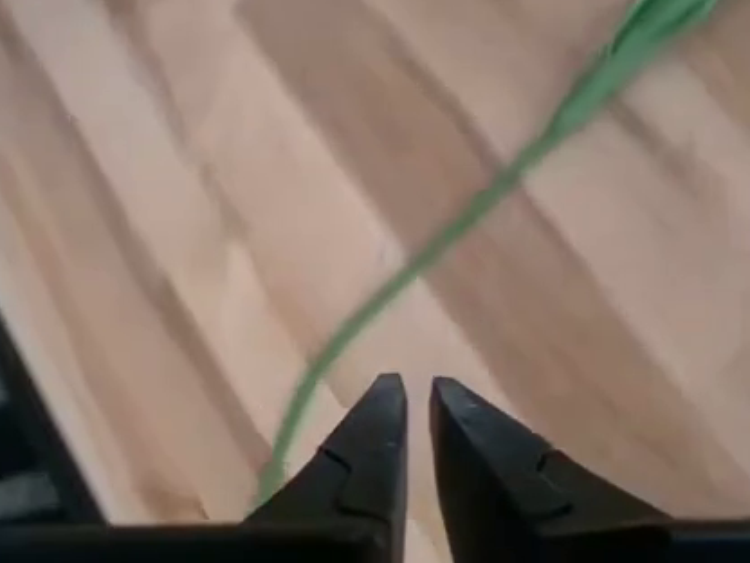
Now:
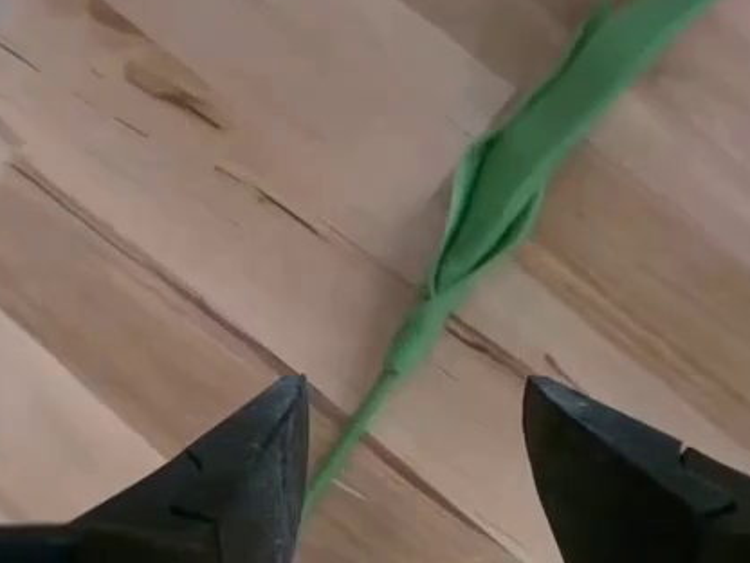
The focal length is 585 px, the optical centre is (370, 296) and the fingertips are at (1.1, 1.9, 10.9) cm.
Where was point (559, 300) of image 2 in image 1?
[711, 97]
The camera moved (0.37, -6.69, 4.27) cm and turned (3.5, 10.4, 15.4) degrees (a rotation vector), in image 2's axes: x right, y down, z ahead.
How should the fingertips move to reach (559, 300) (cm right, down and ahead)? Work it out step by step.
Same point in image 1: (711, 97)
Lens distortion: small
Corrected for the turn = (711, 97) rotated by (-3.5, -10.4, -15.4) degrees = (524, 87)
Parallax in y = 87 - 300 = -213 px
Pixels from centre = 87 - 296 = -209 px
Depth = (focal length × move down - pixels from centre × move ahead) / parallax = (585 × (-6.69) - (-209) × 4.27) / (-213) = (-3913.65 - (-892.43)) / (-213) = -3021.22 / (-213) = 14.2 cm
Right of the camera = (x - centre x) × depth / focal length = (559 - 370) × 14.2 / 585 = 4.6 cm
Down from the camera = (y - centre y) × depth / focal length = (300 - 296) × 14.2 / 585 = 0.1 cm
From the fingertips = (right, down, depth) - fingertips = (4.6, 0.1, 14.2) - (1.1, 1.9, 10.9) = (3.5, -1.8, 3.3) cm
Would the fingertips close on that exact spot? no
